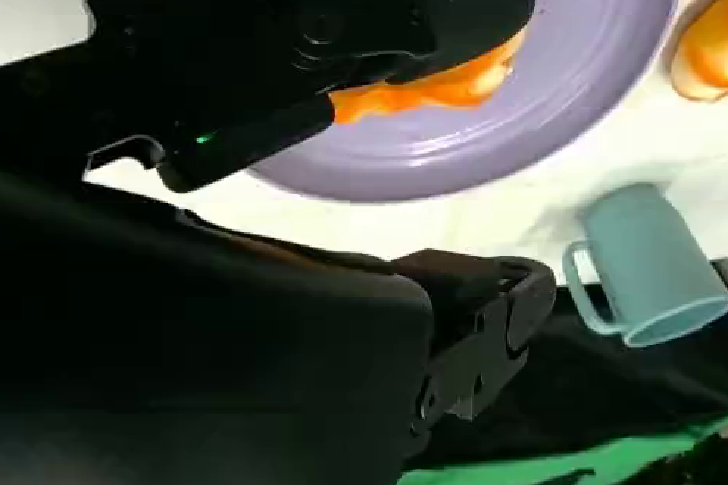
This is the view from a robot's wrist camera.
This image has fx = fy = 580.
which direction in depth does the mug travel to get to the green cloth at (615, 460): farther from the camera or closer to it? farther
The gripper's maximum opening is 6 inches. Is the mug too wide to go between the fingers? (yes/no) No.
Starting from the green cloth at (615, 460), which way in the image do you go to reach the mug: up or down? up
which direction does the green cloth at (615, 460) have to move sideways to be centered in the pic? left
